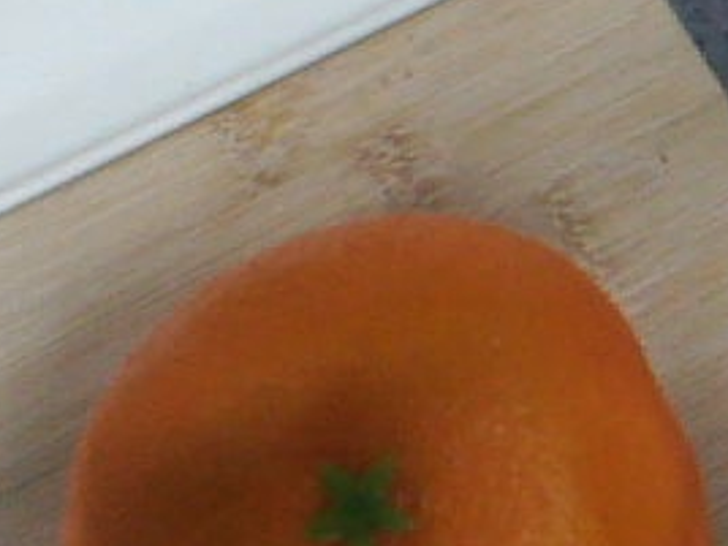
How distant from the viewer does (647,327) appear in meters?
0.19

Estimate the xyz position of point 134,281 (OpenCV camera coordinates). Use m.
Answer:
(-0.033, 0.001, 0.196)

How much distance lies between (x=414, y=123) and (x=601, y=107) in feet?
0.09

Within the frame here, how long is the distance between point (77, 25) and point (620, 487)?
0.13 metres

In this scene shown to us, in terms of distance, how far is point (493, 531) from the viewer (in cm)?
13.1

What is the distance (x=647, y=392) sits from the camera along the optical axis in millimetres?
147

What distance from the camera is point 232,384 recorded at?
0.14 metres

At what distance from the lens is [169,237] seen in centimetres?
19.7

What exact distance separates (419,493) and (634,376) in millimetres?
30

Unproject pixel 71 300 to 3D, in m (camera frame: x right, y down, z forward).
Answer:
(-0.042, 0.004, 0.195)

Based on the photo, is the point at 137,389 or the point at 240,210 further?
the point at 240,210

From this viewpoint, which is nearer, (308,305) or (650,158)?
(308,305)

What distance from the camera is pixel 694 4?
22.1 centimetres

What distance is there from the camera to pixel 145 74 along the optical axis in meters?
0.22

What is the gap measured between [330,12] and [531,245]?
7.7cm

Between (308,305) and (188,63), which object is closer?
(308,305)

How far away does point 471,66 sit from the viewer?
0.663ft

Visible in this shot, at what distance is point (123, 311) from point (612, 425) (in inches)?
3.29

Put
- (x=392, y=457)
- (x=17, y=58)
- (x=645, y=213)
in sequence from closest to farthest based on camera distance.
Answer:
(x=392, y=457)
(x=645, y=213)
(x=17, y=58)

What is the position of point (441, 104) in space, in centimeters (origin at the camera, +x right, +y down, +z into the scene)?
(1.2, -2.6, 20.1)

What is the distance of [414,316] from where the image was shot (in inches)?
5.49

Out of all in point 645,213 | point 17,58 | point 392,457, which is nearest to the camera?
point 392,457

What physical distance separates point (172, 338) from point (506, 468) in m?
0.04
